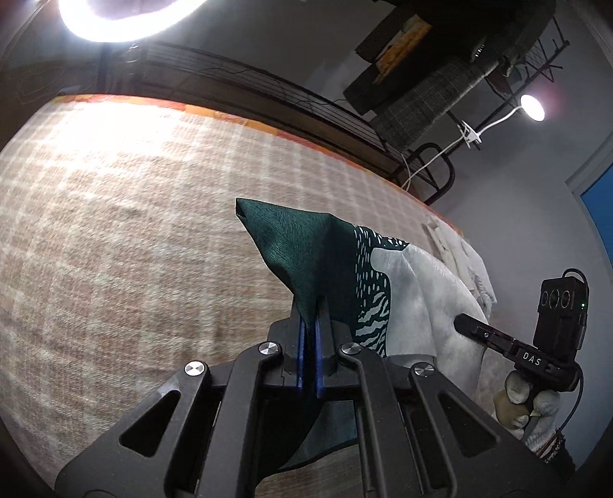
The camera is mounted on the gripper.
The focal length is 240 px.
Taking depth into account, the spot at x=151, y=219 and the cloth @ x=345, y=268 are 7.0 inches apart.
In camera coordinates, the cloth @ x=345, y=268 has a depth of 6.4 inches.
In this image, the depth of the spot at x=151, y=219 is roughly 7.3 inches.
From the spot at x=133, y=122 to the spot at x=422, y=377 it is 14.9 inches.
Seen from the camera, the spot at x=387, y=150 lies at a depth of 35.7 inches.
